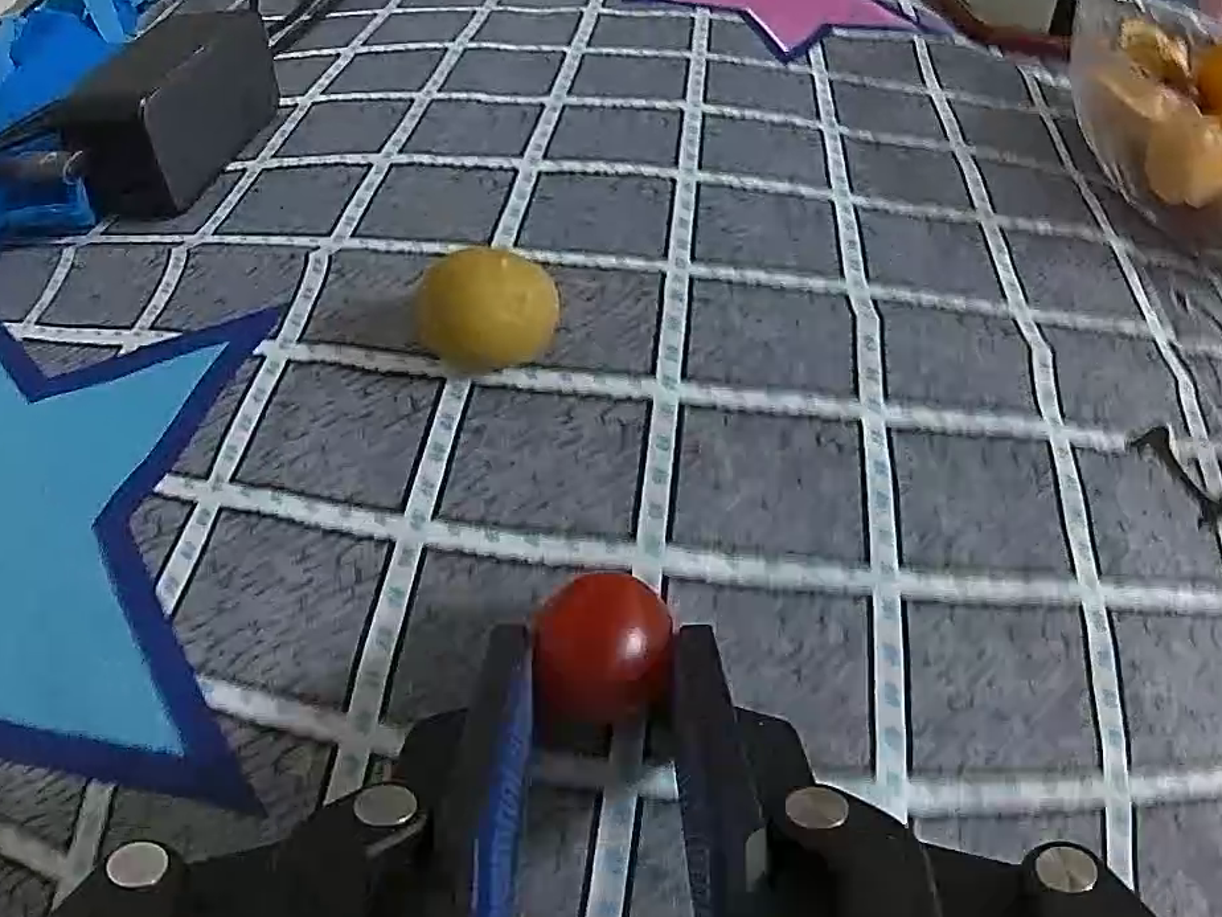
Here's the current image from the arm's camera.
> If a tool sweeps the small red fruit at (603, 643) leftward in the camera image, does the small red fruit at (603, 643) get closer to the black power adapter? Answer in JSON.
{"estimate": "yes"}
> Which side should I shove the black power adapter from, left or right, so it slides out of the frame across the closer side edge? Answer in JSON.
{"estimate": "right"}
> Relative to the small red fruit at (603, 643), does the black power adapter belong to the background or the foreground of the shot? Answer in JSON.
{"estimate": "the background"}
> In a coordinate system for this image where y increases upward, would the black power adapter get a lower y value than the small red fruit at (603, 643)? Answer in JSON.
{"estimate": "no"}
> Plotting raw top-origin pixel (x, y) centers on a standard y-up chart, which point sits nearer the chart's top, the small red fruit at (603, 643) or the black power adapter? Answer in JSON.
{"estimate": "the small red fruit"}
